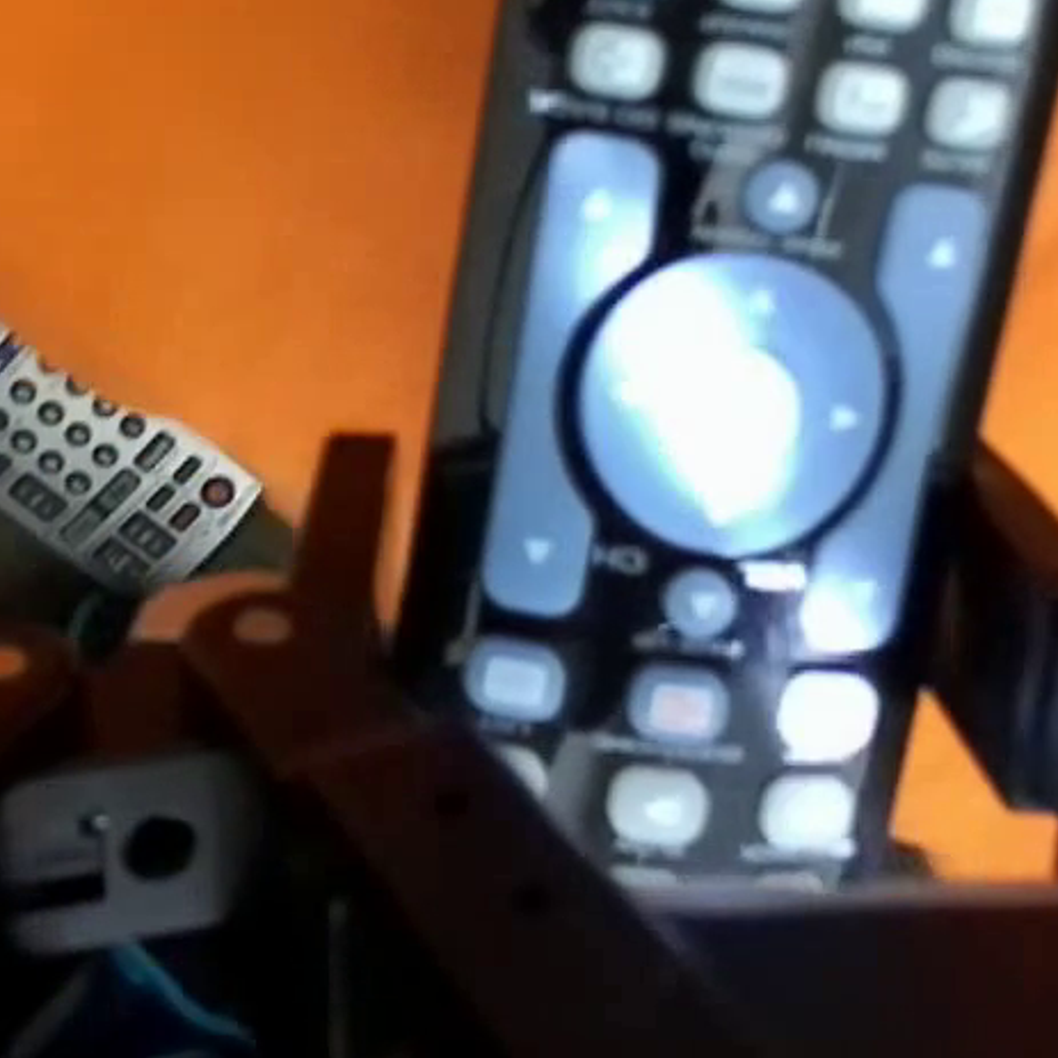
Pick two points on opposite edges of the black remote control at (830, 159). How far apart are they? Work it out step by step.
Real span ≈ 4.5 cm
Edge pixels: (488, 85), (1030, 203)
Apparent span = sqrt((1030 - 488)^2 + (203 - 85)^2) = 555 px
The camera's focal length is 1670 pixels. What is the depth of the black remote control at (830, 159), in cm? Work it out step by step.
Distance = focal length * real span / apparent span = 1670 * 4.5 / 555 = 13.5 cm
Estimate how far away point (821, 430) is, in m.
0.14
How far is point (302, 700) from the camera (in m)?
0.11
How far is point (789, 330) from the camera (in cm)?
13.4
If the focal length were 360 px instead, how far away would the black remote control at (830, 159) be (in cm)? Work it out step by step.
Distance = focal length * real span / apparent span = 360 * 4.5 / 555 = 2.9 cm
